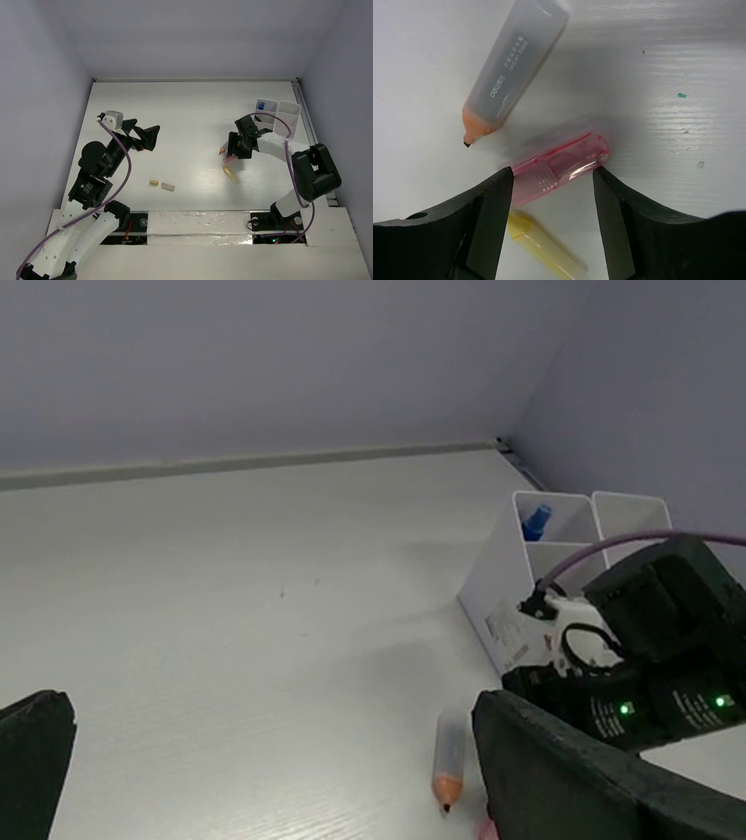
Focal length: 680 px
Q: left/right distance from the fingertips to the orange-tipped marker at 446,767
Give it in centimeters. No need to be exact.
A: From here, 13cm to the right.
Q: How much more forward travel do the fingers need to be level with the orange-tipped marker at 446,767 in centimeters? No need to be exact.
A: The orange-tipped marker at 446,767: 18cm.
